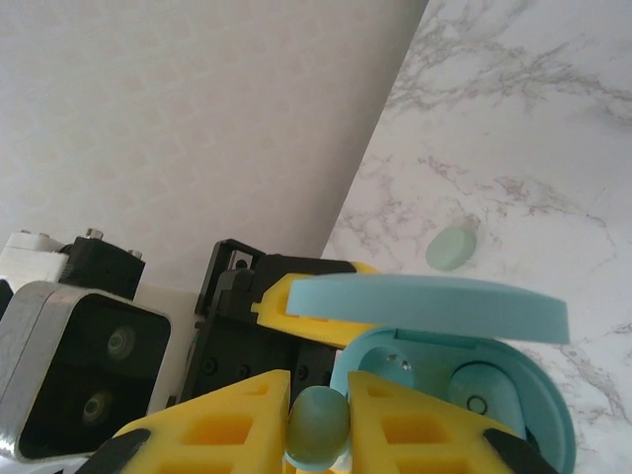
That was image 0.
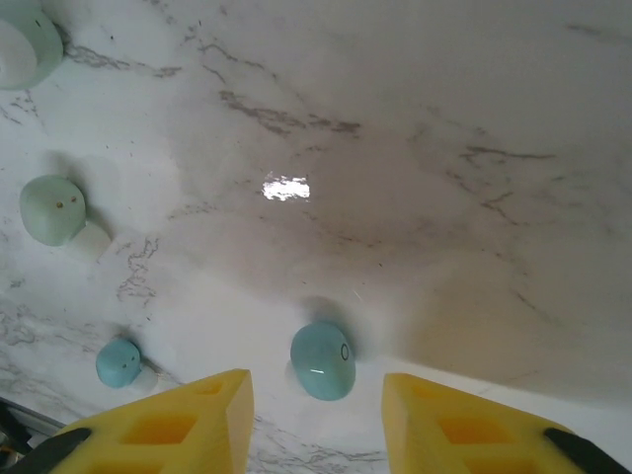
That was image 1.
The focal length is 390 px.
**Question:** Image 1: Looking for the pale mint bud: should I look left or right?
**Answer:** left

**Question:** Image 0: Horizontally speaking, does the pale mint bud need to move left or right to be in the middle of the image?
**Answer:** left

